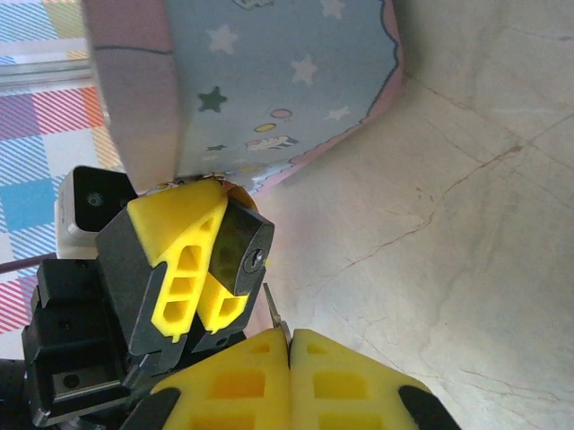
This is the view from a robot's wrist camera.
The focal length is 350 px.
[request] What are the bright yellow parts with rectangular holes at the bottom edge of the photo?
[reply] Gripper fingers
[request] As seen in the photo, which lies farther from the camera: point (498, 207) or the spot at (242, 241)?
[reply] I'd go with the spot at (242, 241).
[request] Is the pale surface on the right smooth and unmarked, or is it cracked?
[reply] It is marked with thin, crack-like lines.
[request] Which of point (103, 368) and point (451, 144) is at the greater distance from the camera?
[reply] My answer is point (103, 368).
[request] Depth to the spot at (287, 81), please.
[reply] It's about 86 mm away.
[request] Give me the depth of point (334, 329).
[reply] Looks like 207 mm.
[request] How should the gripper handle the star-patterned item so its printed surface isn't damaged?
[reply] Hold it gently by its edges and avoid scraping or squeezing the printed side.
